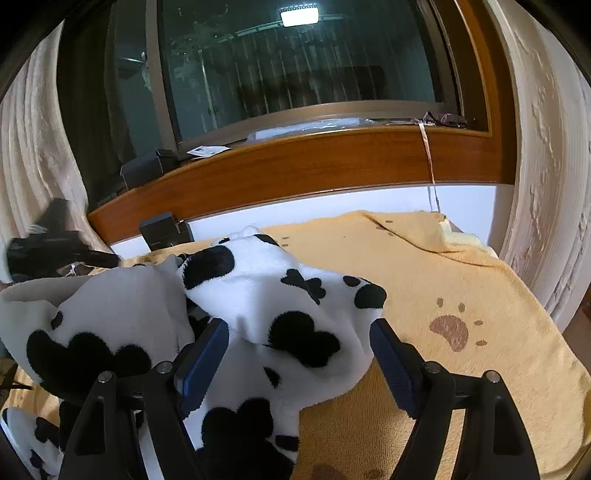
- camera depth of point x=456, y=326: 6.7 inches
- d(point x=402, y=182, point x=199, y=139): 18.5 inches
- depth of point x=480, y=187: 14.4 inches
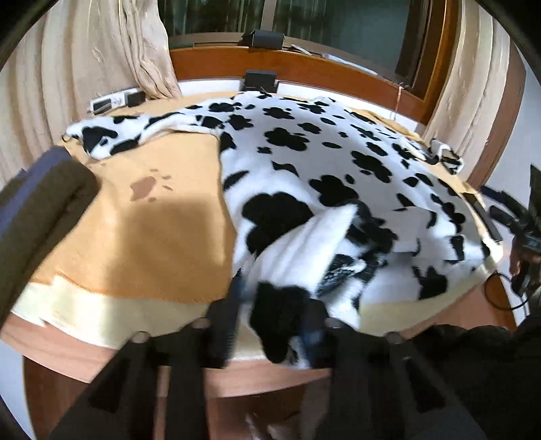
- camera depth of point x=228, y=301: 3.7 inches
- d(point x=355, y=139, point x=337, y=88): 16.3 inches
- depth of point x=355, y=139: 14.7 inches
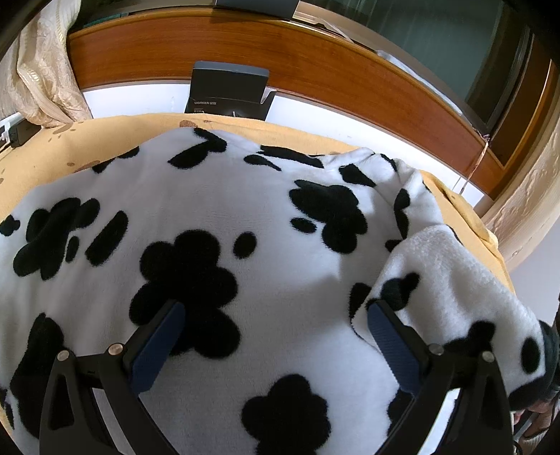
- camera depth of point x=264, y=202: 6.7 inches
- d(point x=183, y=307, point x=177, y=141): 6.1 inches
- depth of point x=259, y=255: 5.5 inches
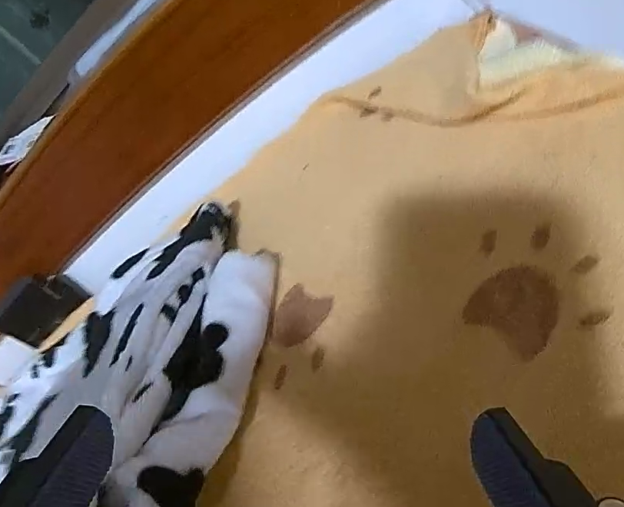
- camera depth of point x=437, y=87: 11.2 inches
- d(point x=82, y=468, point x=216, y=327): 6.1 inches
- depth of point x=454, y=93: 10.5 inches
